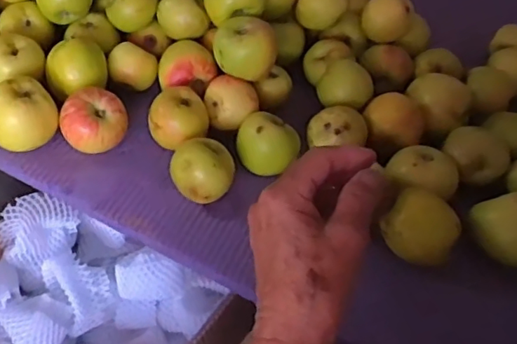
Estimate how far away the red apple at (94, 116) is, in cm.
56.7
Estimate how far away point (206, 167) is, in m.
0.516
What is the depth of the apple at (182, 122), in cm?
58.8
